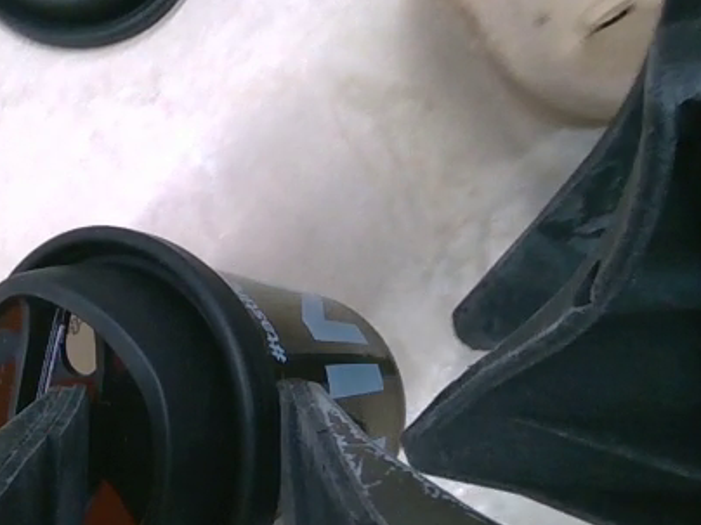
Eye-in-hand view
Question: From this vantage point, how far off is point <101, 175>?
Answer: 254 mm

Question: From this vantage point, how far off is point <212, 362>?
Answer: 138 mm

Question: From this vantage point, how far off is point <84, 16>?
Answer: 246 mm

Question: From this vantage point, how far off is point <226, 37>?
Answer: 263 mm

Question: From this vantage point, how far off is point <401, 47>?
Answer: 271 mm

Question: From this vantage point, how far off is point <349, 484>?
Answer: 96 mm

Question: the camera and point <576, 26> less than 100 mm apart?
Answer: Nope

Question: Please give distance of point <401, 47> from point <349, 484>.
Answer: 205 mm

